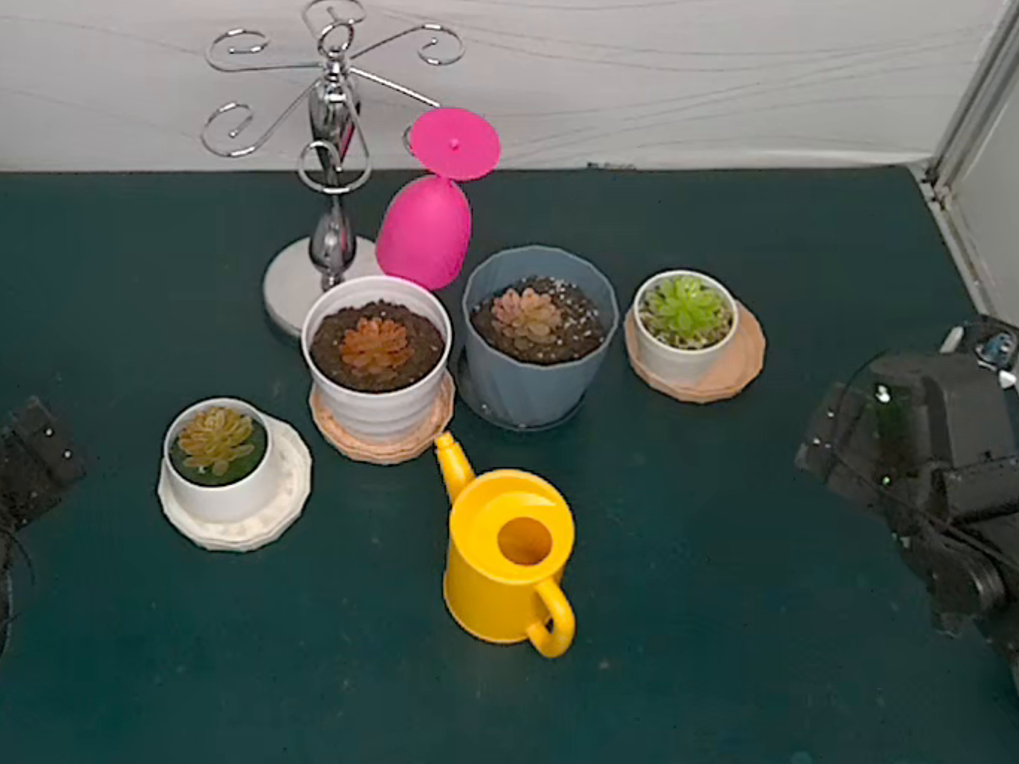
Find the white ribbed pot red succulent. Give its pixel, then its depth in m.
(378, 345), 0.958 m
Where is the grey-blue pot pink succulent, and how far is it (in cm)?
(534, 321), 98.0 cm
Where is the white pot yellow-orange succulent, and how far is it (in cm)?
(221, 454), 92.1 cm
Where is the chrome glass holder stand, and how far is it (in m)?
(336, 158), 0.952 m
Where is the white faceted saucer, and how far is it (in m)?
(291, 491), 0.981 m
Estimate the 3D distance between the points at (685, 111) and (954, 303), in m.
0.346
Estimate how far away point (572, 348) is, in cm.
98.4
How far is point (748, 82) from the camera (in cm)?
121.1
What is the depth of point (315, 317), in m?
0.977
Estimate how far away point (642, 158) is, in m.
1.258
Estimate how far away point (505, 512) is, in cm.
84.3
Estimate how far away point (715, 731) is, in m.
0.854
